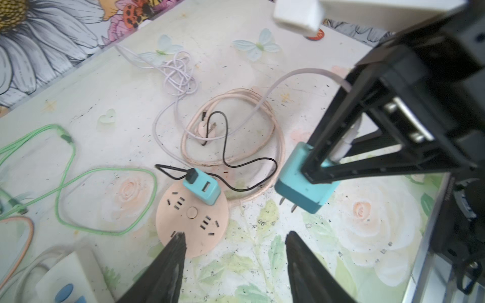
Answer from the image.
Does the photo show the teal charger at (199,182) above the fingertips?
Yes.
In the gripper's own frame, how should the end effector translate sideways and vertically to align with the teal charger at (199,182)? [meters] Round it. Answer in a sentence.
To center the teal charger at (199,182) on the tool axis, the gripper moves 0.04 m left and 0.04 m down.
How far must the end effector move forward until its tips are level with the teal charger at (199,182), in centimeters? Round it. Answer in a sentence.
Ignoring sideways offset, the teal charger at (199,182) is ahead of the fingertips along the approach axis by 11 cm.
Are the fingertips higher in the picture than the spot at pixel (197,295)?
Yes.
